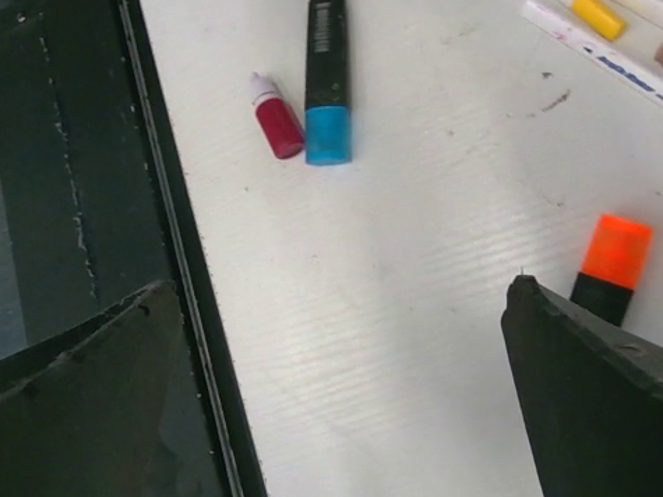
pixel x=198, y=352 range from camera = 39.1 centimeters
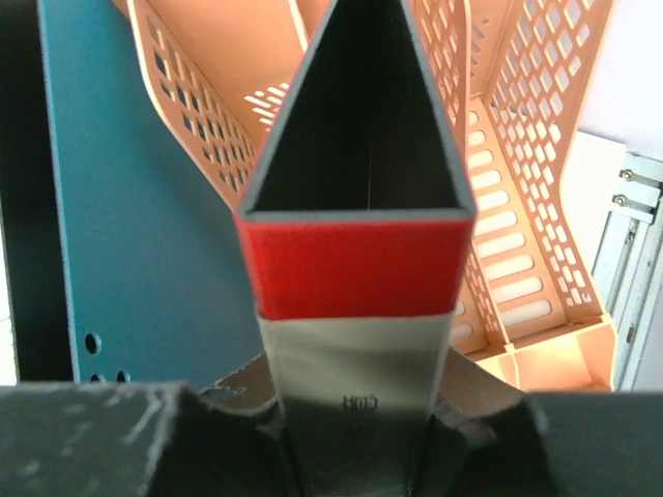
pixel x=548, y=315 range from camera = 41.8 centimeters
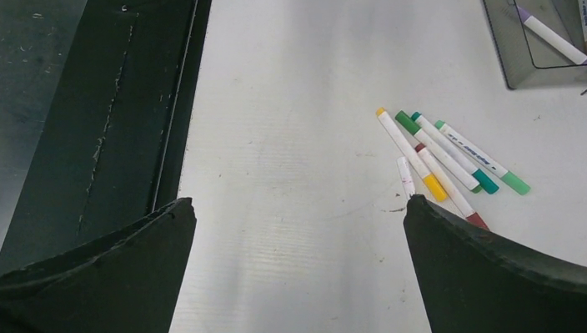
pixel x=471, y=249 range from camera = 9.1 centimeters
